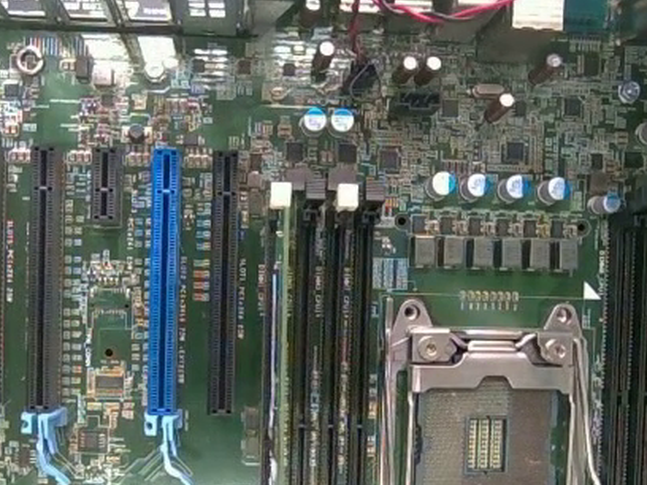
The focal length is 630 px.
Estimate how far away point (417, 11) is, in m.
0.206
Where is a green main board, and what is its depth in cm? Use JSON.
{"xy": [232, 95], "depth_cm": 21.9}
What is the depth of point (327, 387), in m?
0.221
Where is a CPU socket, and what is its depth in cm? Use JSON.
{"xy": [486, 460], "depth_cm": 22.4}
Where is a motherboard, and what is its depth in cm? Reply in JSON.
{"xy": [172, 281], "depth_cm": 21.4}
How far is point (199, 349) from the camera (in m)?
0.221
